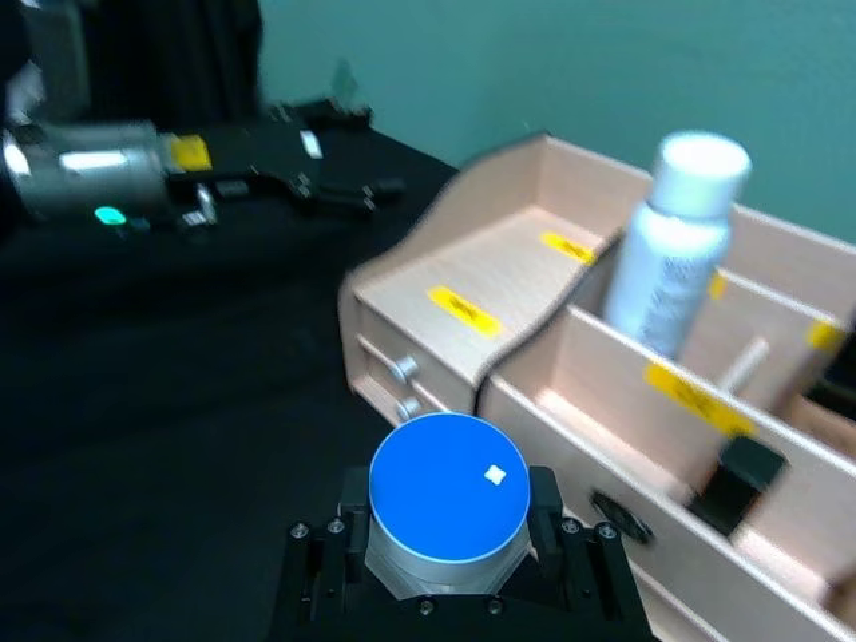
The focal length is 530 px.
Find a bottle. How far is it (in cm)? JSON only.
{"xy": [678, 233], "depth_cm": 22.6}
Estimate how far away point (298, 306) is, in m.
0.440
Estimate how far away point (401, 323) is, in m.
0.298
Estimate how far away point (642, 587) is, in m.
0.239
